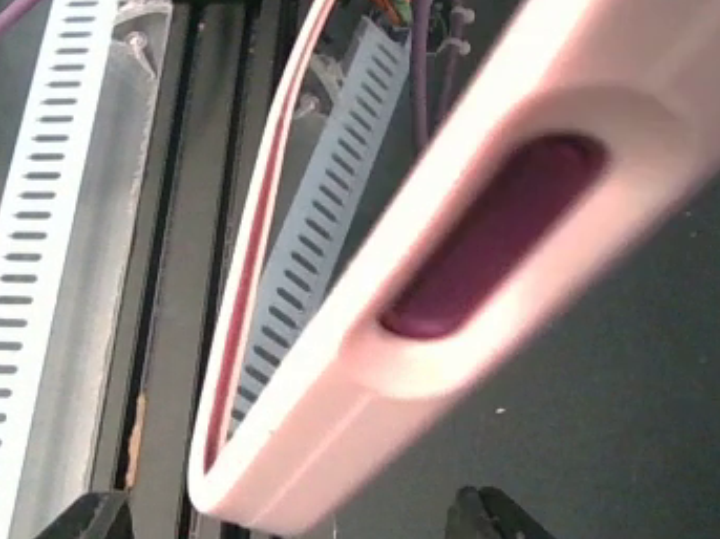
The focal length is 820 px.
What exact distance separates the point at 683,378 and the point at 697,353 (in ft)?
0.042

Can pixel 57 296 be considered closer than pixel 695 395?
No

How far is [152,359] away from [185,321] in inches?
0.86

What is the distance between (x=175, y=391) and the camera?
0.346 m

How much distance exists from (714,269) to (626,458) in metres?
0.092

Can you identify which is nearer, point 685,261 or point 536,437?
point 536,437

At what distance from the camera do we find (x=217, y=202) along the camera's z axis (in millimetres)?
382

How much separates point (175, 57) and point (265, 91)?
2.12 inches

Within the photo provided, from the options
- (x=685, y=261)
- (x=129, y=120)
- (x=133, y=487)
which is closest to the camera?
(x=133, y=487)

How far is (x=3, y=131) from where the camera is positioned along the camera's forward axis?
40.3cm

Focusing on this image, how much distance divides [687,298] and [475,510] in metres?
0.299

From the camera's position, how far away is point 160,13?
0.428 meters

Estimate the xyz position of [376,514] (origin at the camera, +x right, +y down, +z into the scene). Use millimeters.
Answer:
(6, 95, 325)

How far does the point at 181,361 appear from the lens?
13.81 inches

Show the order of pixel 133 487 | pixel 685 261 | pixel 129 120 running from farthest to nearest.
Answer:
pixel 129 120 > pixel 685 261 > pixel 133 487

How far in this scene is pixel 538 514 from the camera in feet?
1.060

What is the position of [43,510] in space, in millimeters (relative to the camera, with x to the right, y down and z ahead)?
(-130, 99, 326)

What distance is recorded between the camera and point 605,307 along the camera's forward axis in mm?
356

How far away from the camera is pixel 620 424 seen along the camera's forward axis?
33.6 centimetres

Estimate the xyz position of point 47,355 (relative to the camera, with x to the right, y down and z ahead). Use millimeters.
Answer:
(-139, 38, 353)

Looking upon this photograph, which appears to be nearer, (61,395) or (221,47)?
(61,395)

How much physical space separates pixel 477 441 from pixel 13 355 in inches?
8.02

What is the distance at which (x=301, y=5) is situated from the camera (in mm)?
428
